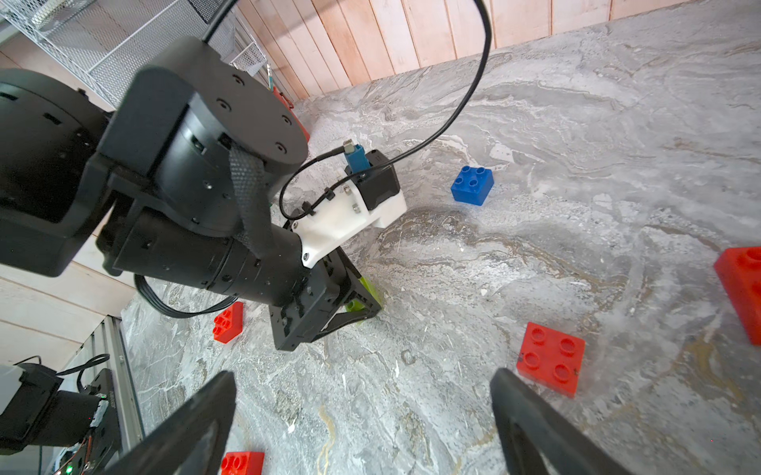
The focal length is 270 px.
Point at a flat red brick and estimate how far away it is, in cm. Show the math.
Pixel: (550, 364)
Opposite edges: (542, 384), (560, 332)
Apparent size = √((560 − 542)² + (384 − 332)²) = 55 px
Actual size ≈ 3.4 cm
Depth = focal length × actual size ÷ apparent size = 270 × 3.4 ÷ 55 = 16.7 cm
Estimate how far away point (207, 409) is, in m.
0.078
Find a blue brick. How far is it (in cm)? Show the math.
Pixel: (473, 186)
Opposite edges: (457, 176), (488, 193)
Apparent size = √((488 − 457)² + (193 − 176)²) = 35 px
Actual size ≈ 3.7 cm
Depth = focal length × actual size ÷ apparent size = 270 × 3.7 ÷ 35 = 28.5 cm
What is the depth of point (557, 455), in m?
0.065
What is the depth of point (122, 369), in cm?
47.5
